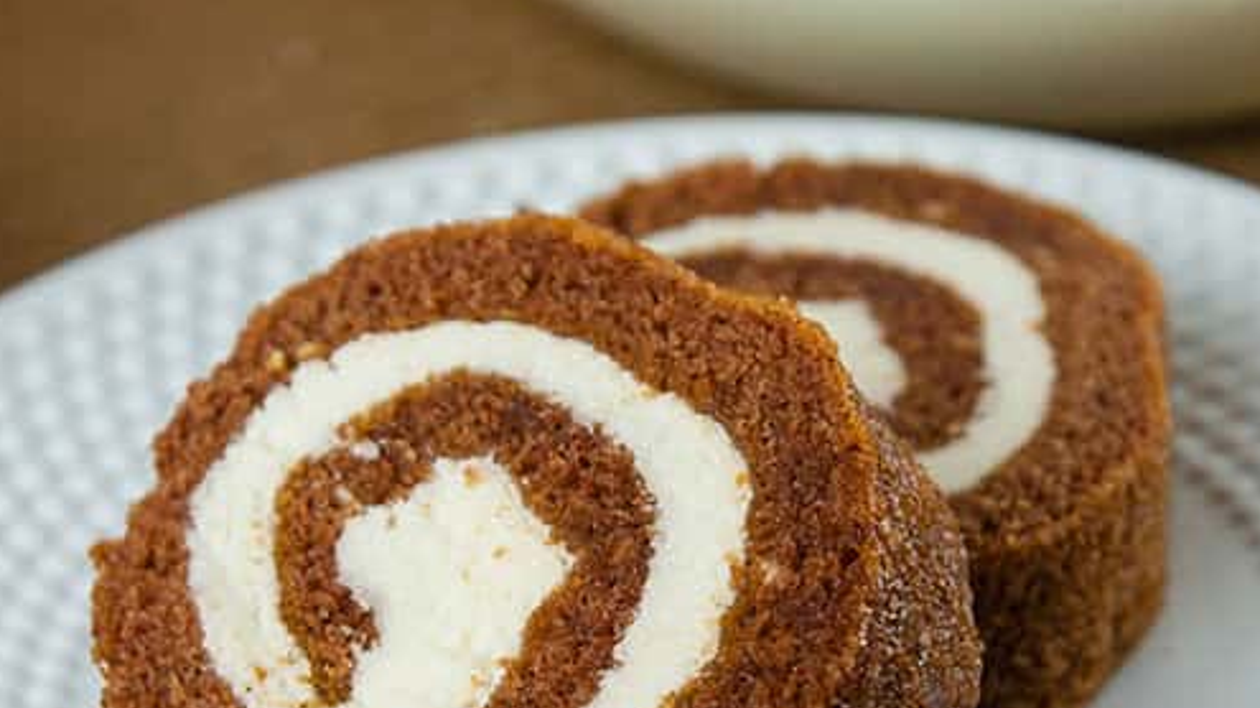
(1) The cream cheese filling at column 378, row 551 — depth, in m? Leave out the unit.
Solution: 0.392
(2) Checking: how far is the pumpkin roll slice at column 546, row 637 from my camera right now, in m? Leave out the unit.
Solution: 0.379
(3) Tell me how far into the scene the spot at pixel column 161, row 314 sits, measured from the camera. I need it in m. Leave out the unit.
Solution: 0.470
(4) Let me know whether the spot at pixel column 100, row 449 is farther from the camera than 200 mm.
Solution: yes
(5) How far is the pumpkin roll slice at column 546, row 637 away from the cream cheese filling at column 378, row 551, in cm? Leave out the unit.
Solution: 2.1
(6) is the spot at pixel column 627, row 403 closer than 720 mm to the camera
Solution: yes
